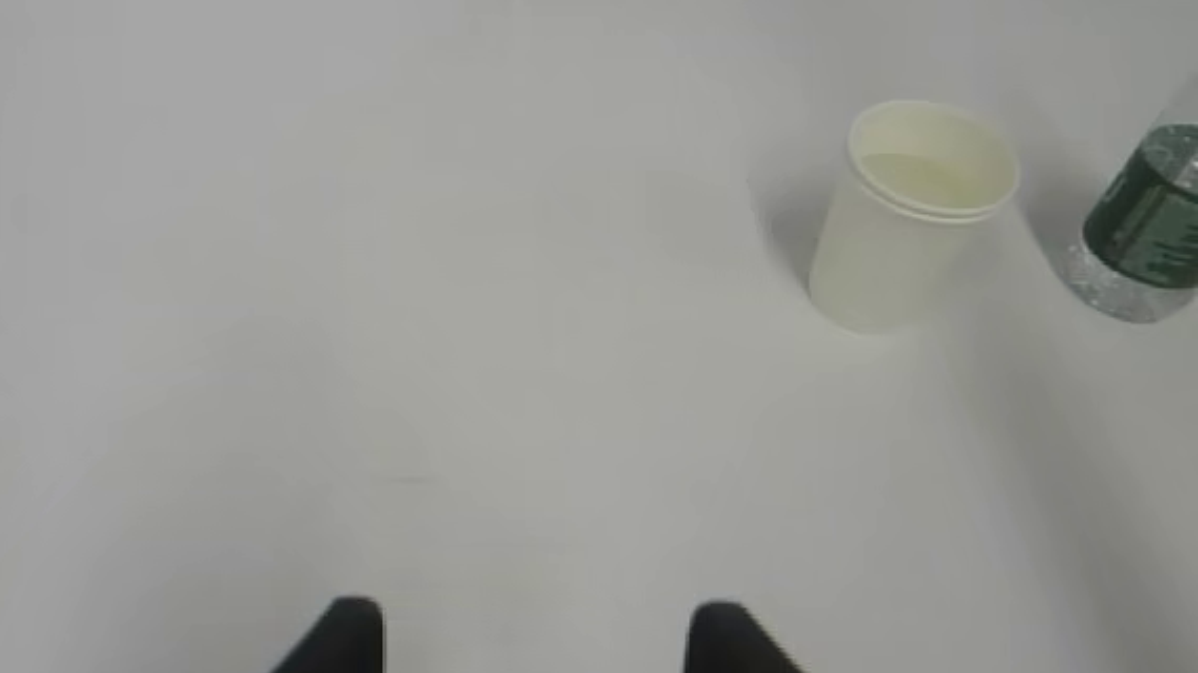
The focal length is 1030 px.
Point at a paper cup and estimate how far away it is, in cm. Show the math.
Pixel: (909, 213)
Edge pixels: (843, 172), (956, 259)
Apparent size = √((956 - 843)² + (259 - 172)²) = 143 px
Actual size ≈ 6.0 cm
Distance from the camera = focal length · actual size / apparent size = 1030 · 6.0 / 143 = 43.2 cm
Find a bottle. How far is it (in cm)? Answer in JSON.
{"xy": [1146, 226], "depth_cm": 46.2}
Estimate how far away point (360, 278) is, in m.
0.465
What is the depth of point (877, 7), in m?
0.656
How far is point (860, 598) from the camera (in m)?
0.386
